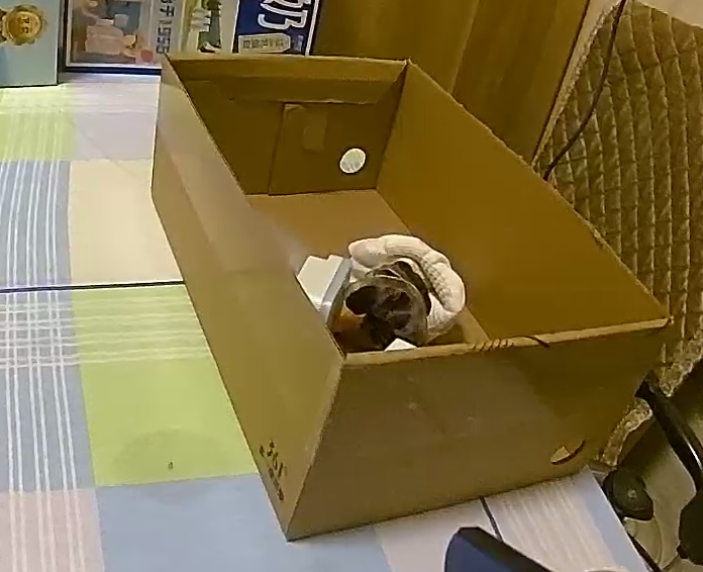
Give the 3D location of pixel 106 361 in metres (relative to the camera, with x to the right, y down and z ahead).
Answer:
(-0.150, 0.046, 0.445)

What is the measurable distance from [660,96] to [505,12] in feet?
0.839

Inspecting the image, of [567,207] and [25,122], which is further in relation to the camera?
[25,122]

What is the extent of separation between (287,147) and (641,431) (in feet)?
1.916

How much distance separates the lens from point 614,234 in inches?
37.80

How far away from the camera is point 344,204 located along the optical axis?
65.3 cm

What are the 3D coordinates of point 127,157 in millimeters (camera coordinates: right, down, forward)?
(-194, -116, 639)

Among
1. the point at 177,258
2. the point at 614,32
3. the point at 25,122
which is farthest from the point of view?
the point at 614,32

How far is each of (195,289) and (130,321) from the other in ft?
0.159

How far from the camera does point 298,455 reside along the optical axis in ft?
1.141

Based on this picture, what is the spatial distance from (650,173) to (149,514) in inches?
30.57

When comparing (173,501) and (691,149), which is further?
(691,149)

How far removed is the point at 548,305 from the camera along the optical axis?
493 mm

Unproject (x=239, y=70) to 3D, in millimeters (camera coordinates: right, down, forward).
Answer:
(-80, -164, 551)

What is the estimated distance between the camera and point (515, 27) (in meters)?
1.041

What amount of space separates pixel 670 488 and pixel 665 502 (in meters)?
0.025

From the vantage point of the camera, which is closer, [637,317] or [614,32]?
[637,317]

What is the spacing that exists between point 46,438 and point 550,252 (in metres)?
0.332

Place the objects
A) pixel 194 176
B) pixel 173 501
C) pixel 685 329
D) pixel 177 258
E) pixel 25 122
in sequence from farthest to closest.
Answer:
pixel 685 329 > pixel 25 122 > pixel 177 258 > pixel 194 176 > pixel 173 501

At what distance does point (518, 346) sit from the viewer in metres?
0.341

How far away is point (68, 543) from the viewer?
13.28 inches

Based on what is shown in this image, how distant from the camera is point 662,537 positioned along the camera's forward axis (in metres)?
0.984

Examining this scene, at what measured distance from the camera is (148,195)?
1.962 feet
